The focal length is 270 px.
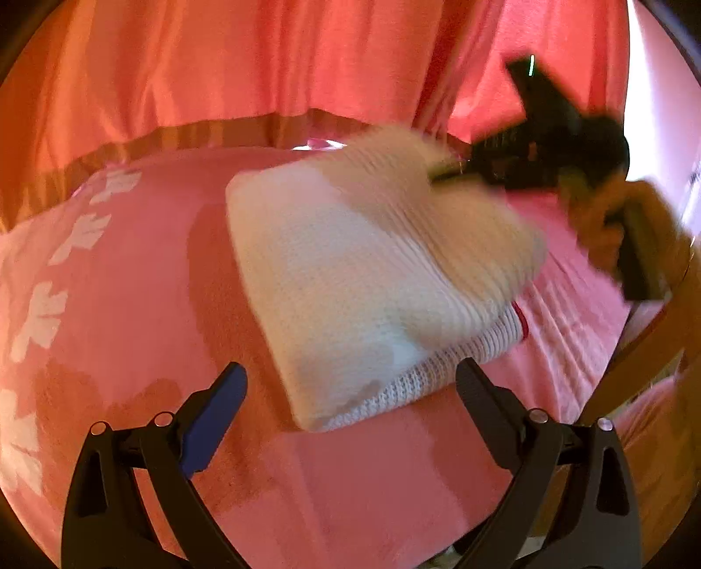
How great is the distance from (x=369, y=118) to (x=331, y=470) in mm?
533

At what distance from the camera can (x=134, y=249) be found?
23.0 centimetres

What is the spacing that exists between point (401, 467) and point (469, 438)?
62 millimetres

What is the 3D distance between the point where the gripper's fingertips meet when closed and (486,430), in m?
0.07

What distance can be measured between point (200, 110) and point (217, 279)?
334 millimetres

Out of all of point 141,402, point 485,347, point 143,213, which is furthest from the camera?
point 143,213

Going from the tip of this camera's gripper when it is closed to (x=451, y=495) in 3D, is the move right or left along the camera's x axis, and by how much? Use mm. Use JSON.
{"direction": "right", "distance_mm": 73}

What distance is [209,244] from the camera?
25.4 cm

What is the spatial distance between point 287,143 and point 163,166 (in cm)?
24.0

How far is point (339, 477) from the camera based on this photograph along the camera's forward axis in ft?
0.46

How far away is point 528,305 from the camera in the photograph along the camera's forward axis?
0.30 m

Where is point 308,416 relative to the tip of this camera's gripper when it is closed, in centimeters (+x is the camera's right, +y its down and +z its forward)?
(-2.3, 3.9, 0.8)

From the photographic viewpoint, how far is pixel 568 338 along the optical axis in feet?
0.93

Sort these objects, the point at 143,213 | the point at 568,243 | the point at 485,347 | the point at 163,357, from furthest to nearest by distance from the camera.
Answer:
the point at 568,243
the point at 143,213
the point at 485,347
the point at 163,357

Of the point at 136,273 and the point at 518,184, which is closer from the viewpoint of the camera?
the point at 518,184

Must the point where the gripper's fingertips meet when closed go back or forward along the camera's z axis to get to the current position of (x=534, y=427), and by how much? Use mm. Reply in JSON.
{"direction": "back", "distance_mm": 72}

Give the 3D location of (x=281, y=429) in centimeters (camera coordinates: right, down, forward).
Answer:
(-4.4, 9.4, 15.5)

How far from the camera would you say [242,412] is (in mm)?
155

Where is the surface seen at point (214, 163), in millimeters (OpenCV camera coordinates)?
(-234, -212, 388)

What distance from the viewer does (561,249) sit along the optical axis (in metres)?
0.45

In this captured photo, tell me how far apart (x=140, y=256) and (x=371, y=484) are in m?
0.30

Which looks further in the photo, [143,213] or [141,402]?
[143,213]

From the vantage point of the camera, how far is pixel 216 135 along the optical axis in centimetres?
38.7

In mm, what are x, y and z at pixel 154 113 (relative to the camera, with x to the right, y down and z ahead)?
(-321, -285, 286)

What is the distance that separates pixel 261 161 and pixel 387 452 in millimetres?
457

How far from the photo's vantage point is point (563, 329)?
0.954ft

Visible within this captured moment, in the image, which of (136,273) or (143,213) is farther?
(143,213)
